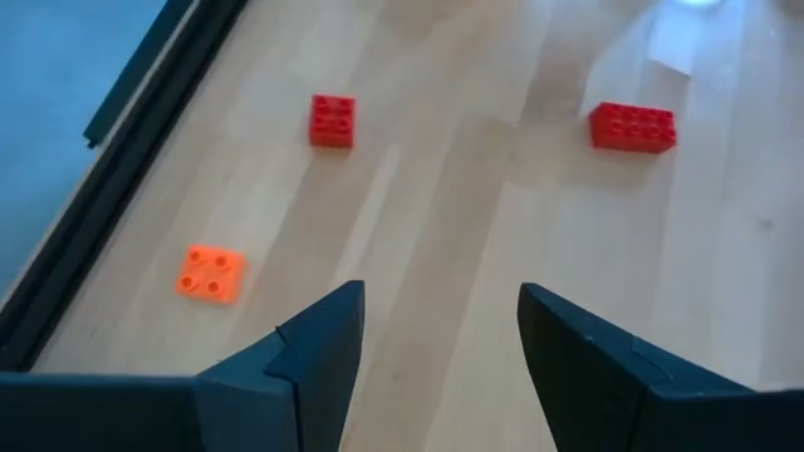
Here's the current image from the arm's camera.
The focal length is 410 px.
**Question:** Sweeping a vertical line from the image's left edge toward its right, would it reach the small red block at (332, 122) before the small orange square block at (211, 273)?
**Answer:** No

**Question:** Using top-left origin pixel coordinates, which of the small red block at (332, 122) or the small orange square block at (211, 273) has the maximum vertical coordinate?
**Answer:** The small orange square block

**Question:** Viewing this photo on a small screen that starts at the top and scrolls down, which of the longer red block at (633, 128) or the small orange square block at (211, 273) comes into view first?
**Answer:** The longer red block

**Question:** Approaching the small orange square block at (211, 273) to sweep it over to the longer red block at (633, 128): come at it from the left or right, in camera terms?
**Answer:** Left

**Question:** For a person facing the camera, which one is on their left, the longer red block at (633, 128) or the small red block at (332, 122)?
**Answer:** The longer red block

